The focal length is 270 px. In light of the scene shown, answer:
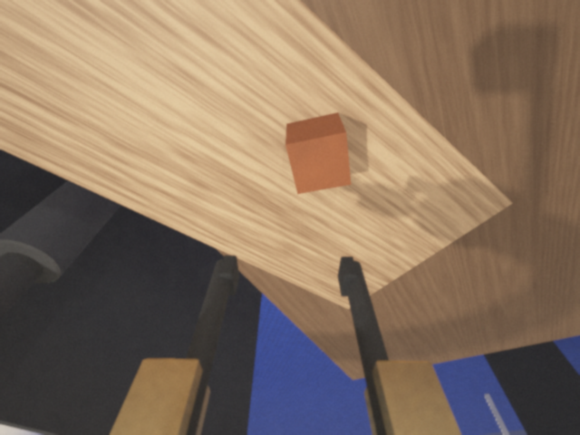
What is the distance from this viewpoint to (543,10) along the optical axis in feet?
0.680

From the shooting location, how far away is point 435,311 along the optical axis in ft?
1.542

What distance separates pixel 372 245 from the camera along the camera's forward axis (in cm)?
36.8

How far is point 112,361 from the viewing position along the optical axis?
494 mm

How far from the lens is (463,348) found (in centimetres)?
55.6

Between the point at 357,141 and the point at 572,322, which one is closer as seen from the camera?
the point at 357,141

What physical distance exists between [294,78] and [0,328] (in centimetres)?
52.8

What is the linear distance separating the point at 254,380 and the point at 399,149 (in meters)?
2.413

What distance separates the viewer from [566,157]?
0.284 m

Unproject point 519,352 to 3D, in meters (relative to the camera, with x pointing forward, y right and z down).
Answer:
(1.291, 1.119, 0.660)

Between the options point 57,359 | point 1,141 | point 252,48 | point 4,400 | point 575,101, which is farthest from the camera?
point 57,359

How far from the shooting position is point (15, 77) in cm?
23.9

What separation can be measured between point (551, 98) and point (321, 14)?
0.748 feet

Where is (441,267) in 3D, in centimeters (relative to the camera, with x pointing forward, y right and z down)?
(39.7, 22.7, 7.5)

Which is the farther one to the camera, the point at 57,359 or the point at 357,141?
the point at 57,359

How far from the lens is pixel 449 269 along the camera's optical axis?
0.400 metres

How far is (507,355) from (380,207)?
5.041 ft
